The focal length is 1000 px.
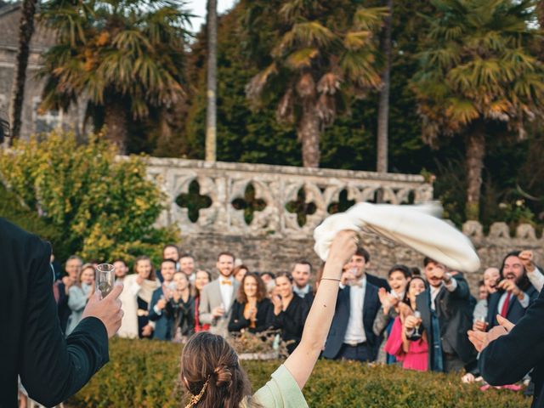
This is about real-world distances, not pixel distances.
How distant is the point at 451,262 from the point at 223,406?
1022 millimetres

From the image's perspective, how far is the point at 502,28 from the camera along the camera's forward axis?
26.0 meters

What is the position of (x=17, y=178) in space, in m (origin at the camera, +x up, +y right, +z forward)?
(0.45, -4.42, 17.44)

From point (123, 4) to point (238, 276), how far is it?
42.6ft

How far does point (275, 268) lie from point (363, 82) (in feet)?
19.0

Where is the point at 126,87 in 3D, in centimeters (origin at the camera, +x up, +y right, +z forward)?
(263, -331, 2277)

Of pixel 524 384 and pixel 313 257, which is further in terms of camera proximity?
pixel 313 257

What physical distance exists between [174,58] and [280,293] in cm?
1464

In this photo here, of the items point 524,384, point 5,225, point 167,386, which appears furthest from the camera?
point 167,386

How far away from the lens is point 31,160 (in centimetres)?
1748

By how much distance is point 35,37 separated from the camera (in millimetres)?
37938

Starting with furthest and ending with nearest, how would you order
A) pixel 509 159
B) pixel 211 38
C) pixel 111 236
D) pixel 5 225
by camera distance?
1. pixel 509 159
2. pixel 211 38
3. pixel 111 236
4. pixel 5 225

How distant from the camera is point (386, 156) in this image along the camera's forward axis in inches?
1116

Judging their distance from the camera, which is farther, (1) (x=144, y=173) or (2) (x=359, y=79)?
(2) (x=359, y=79)

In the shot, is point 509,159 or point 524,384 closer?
point 524,384

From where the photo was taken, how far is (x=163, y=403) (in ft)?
31.8

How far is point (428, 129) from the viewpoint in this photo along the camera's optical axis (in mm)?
26781

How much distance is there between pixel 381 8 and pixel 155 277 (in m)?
15.6

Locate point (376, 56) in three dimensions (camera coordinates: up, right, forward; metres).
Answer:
(3.83, 2.73, 26.08)

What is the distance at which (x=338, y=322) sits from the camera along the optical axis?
31.7 ft

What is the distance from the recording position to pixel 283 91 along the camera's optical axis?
1017 inches

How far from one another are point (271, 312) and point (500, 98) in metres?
17.0

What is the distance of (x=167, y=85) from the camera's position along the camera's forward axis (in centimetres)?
2314
